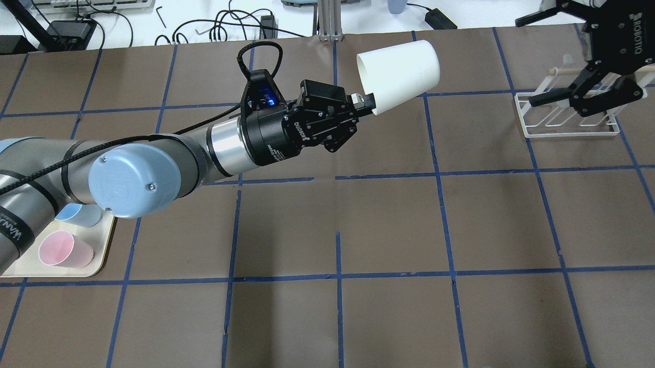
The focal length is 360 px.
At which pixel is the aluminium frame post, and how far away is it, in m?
(330, 11), 0.971 m
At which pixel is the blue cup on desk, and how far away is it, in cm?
(395, 6), 118.0 cm
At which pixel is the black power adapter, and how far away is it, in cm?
(438, 20), 115.2 cm
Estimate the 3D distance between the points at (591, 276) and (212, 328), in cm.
81.3
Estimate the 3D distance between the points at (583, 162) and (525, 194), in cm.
17.5
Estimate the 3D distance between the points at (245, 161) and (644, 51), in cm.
45.9
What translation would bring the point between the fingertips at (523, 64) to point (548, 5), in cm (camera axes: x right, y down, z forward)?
0.6, -4.9, -3.7
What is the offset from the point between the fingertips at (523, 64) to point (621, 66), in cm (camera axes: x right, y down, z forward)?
8.5, 1.4, -3.5
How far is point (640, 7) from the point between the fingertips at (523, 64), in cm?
10.7
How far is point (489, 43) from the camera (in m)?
1.034
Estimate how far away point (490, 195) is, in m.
0.841
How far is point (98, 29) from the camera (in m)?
1.255
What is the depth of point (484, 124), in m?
0.920
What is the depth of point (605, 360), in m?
0.695
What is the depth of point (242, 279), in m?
0.795
